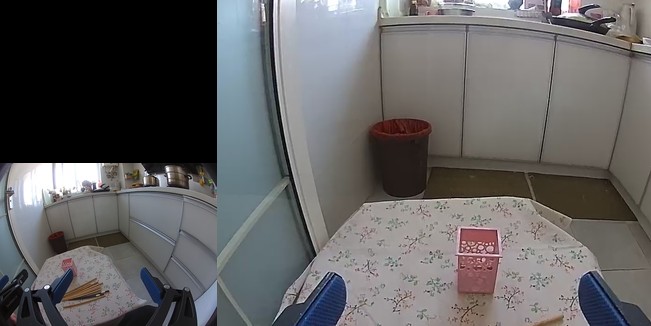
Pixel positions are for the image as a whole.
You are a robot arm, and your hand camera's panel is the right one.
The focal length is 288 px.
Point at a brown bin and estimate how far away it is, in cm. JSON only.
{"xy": [401, 157], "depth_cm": 116.4}
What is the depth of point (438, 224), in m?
0.683
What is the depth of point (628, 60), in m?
1.126
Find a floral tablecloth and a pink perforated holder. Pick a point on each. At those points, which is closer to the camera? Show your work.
Floral tablecloth: pixel (389, 263), depth ~ 57.0 cm
Pink perforated holder: pixel (477, 267), depth ~ 47.8 cm
Compare the depths: 47.8 < 57.0
Closer to the camera: pink perforated holder
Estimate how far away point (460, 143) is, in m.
1.427
